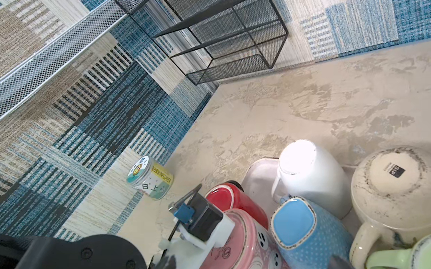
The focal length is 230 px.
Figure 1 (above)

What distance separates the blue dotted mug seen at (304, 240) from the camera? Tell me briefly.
Maybe 0.215 m.
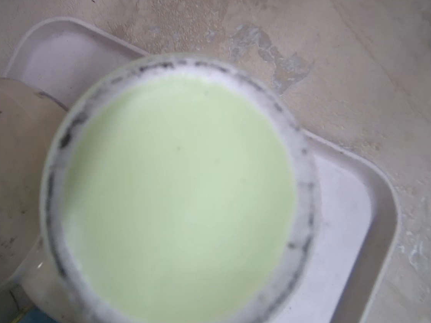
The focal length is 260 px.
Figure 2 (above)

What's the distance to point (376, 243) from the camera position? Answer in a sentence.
It's 0.191 m away.
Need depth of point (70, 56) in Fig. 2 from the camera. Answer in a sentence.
The depth is 0.155 m.
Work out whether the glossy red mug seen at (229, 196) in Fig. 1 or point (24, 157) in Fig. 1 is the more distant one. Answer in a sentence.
The more distant is point (24, 157) in Fig. 1.
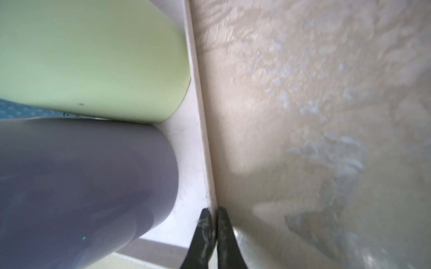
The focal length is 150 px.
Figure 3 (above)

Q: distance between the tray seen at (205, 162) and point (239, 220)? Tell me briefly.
Just about 0.043 m.
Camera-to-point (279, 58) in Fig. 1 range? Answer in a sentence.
That's 0.676 m.
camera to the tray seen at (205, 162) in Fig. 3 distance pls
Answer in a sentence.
It's 0.095 m away.
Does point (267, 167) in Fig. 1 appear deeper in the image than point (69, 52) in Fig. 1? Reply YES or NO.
NO
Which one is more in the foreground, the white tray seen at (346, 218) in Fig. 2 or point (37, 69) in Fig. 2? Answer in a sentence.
Pretty sure it's point (37, 69) in Fig. 2.
